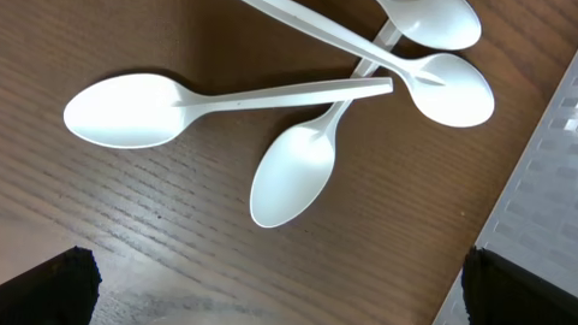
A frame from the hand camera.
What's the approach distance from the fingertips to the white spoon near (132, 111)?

11.0cm

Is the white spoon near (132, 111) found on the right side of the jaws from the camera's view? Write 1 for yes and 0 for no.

0

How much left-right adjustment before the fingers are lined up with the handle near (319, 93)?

2.3cm to the right

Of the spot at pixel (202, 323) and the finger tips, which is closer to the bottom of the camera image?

the spot at pixel (202, 323)

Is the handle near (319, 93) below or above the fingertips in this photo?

above

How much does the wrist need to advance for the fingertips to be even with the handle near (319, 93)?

12.3cm

